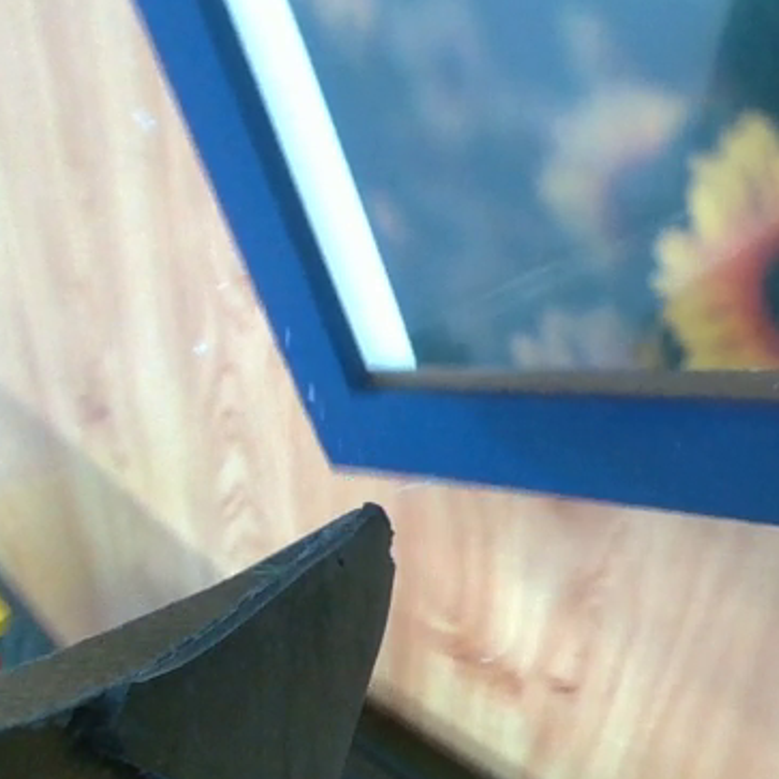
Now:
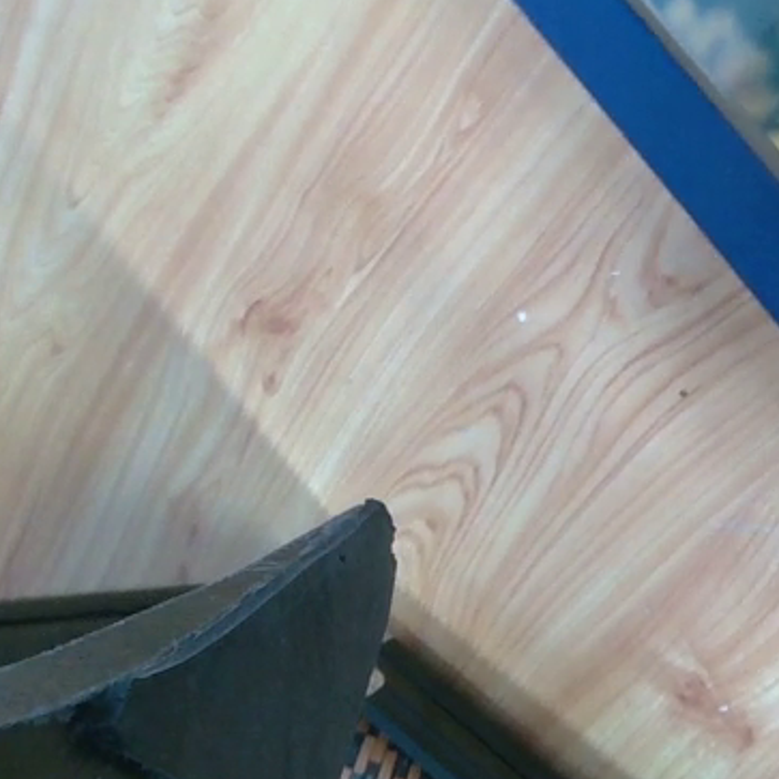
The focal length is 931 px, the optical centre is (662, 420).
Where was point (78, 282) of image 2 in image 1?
[5, 419]
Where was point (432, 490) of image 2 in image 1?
[239, 519]
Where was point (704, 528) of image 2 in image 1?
[389, 497]
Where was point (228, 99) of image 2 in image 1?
out of view
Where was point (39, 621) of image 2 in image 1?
out of view
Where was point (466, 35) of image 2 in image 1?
[43, 115]
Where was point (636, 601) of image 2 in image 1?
hidden
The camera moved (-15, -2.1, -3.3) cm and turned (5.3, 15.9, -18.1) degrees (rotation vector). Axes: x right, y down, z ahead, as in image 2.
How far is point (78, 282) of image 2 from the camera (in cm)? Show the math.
Same point in image 1: (5, 419)
Lens distortion: too large to triangulate
Estimated depth ≈ 33.3 cm
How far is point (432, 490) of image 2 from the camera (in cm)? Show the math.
Same point in image 1: (239, 519)
Lens distortion: small
With the camera's turn undone = (239, 519) rotated by (-5.3, -15.9, 18.1) degrees = (-158, 423)
Parallax in x = -158 - 432 = -590 px
Pixels from centre = -158 - 662 = -820 px
Depth = (focal length × move right - pixels from centre × move ahead) / parallax = (931 × (-15) - (-820) × (-3.3)) / (-590) = (-13965 - 2706) / (-590) = -16671 / (-590) = 28.3 cm
